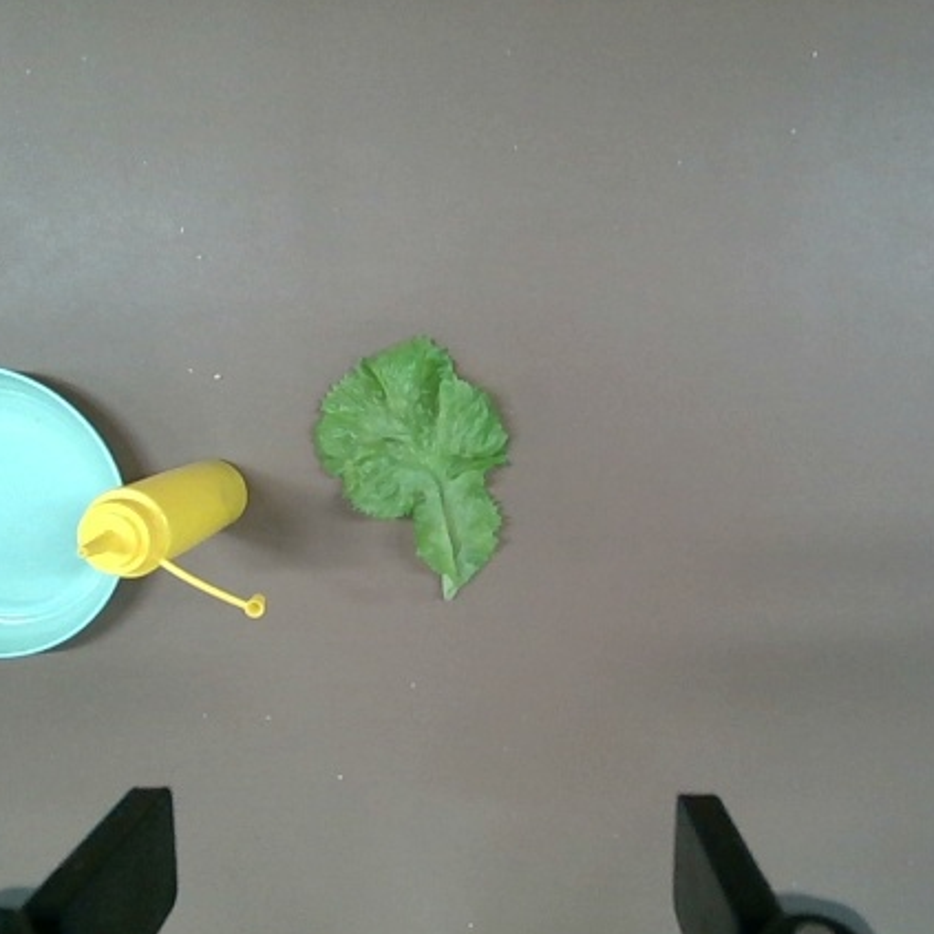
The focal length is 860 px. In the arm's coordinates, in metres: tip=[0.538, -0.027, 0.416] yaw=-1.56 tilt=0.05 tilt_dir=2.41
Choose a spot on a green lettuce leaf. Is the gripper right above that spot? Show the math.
Green lettuce leaf: at (411, 438)
Going straight down, the gripper lands at: (486, 498)
Error right in the picture ≈ -0.049 m
Error up in the picture ≈ 0.041 m
Picture right, in the arm's axes = (cos(yaw), sin(yaw)) = (cos(-1.56), sin(-1.56)) = (0.011, -1.000)
Picture up, in the arm's axes = (-sin(yaw), cos(yaw)) = (1.000, 0.011)
Move = error right * picture right + error up * picture up = -0.049 * (0.011, -1.000) + 0.041 * (1.000, 0.011) = (0.040, 0.049) m
New position = tip + move = (0.538, -0.027) + (0.040, 0.049) = (0.578, 0.022) m
Distance to move = sqrt(0.040^2 + 0.049^2) = 0.063 m
Lined up (within 0.02 m)? 0.063 >= 0.02, so no
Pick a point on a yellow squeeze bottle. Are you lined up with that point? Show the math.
Yellow squeeze bottle: at (138, 526)
Going straight down, the gripper lands at: (486, 498)
Error right in the picture ≈ -0.172 m
Error up in the picture ≈ 0.009 m (measured in the arm's xy plane; from this camera angle, the point appears below the landing spot)
Picture right, in the arm's axes = (cos(yaw), sin(yaw)) = (cos(-1.56), sin(-1.56)) = (0.011, -1.000)
Picture up, in the arm's axes = (-sin(yaw), cos(yaw)) = (1.000, 0.011)
Move = error right * picture right + error up * picture up = -0.172 * (0.011, -1.000) + 0.009 * (1.000, 0.011) = (0.007, 0.172) m
New position = tip + move = (0.538, -0.027) + (0.007, 0.172) = (0.545, 0.145) m
Distance to move = sqrt(0.007^2 + 0.172^2) = 0.172 m
Lined up (within 0.02 m)? 0.172 >= 0.02, so no
